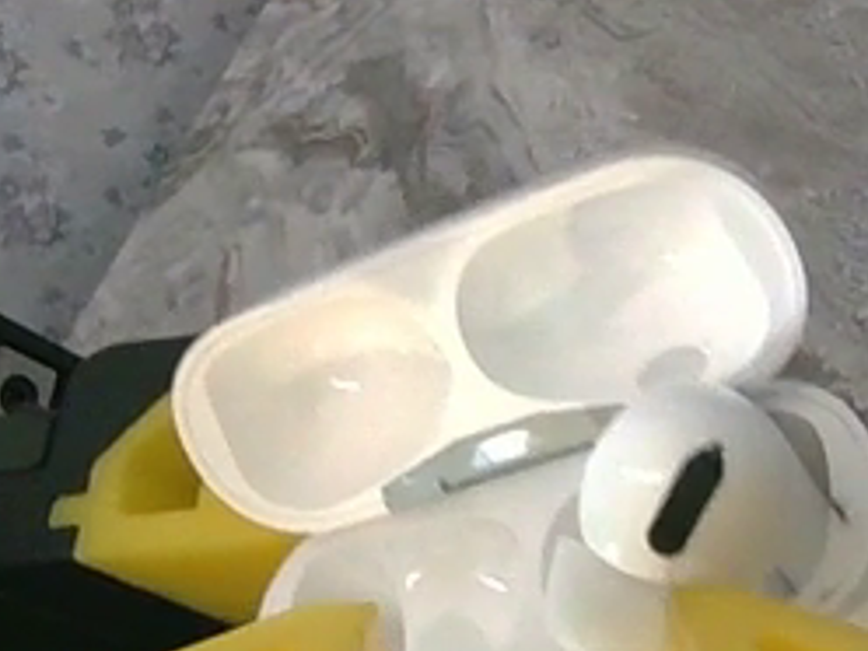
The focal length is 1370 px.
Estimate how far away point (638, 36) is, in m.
0.513
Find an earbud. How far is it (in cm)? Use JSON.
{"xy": [701, 495], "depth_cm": 10.0}
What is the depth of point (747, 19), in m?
0.481
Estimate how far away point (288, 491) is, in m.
0.124
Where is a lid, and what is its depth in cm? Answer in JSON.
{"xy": [624, 274], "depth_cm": 11.5}
